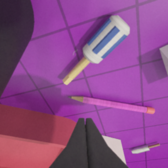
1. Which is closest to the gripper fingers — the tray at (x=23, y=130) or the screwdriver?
screwdriver
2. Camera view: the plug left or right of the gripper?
right
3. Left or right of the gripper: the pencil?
right
